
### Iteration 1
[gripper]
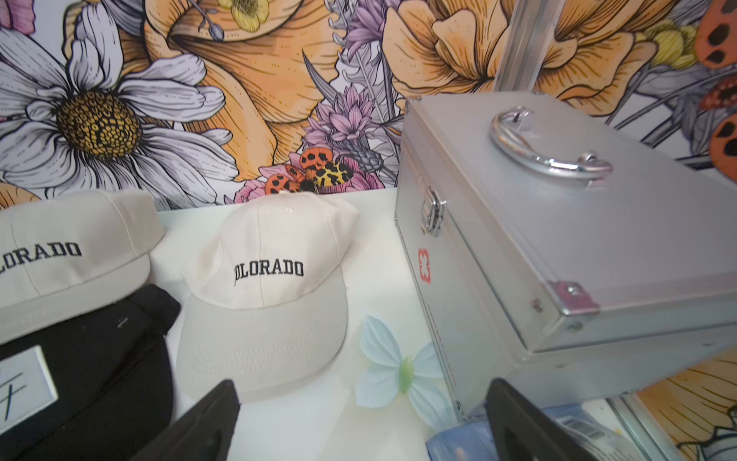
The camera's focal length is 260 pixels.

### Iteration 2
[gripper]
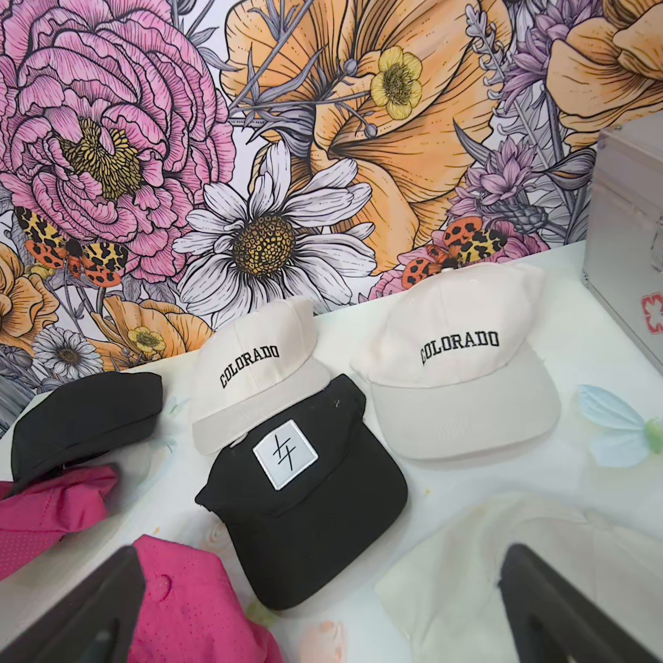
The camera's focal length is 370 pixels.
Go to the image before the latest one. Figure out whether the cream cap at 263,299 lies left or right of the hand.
Left
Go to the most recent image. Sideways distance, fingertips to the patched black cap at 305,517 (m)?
0.016 meters to the left
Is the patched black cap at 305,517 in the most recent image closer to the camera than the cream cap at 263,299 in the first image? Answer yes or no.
No
